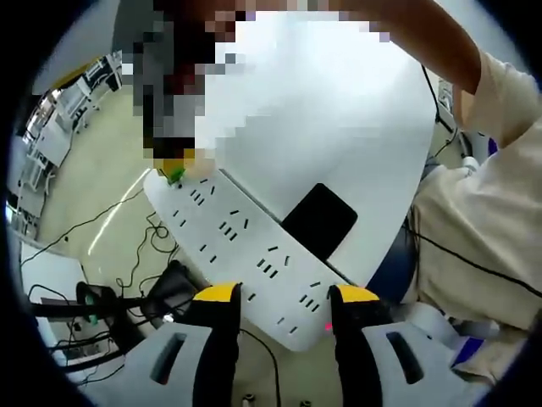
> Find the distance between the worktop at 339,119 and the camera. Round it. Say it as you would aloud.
twenty centimetres
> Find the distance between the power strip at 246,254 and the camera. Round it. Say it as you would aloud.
thirteen centimetres
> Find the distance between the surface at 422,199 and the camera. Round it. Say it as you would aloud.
thirty-one centimetres
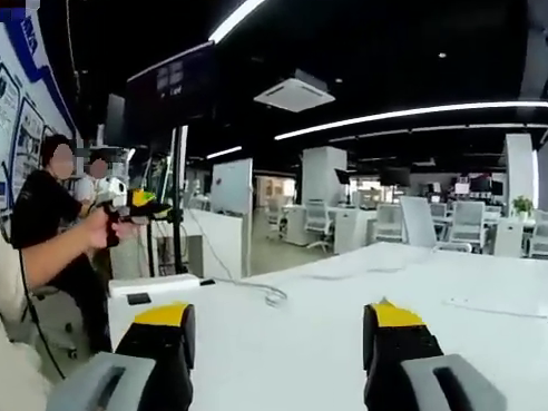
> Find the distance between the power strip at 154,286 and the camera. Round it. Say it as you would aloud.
forty-six centimetres
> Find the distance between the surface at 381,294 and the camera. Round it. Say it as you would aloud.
forty-nine centimetres
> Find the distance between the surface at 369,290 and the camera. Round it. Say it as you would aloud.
fifty-two centimetres
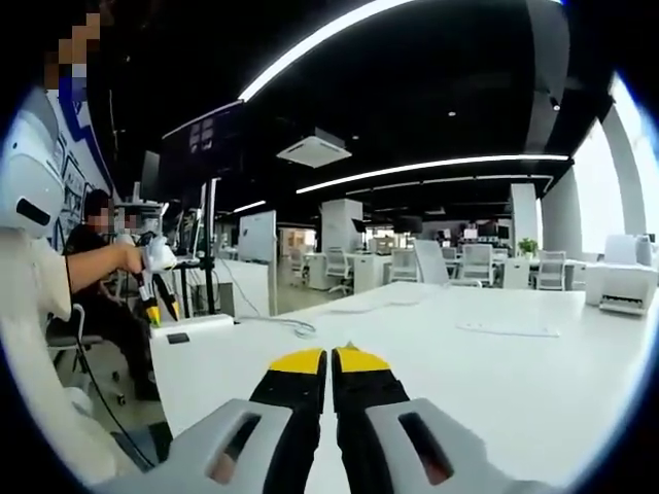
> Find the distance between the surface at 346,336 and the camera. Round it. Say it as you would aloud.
forty-six centimetres
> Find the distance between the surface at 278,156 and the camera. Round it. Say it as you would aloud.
three hundred forty-six centimetres
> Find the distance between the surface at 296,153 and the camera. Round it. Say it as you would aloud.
three hundred thirty-one centimetres
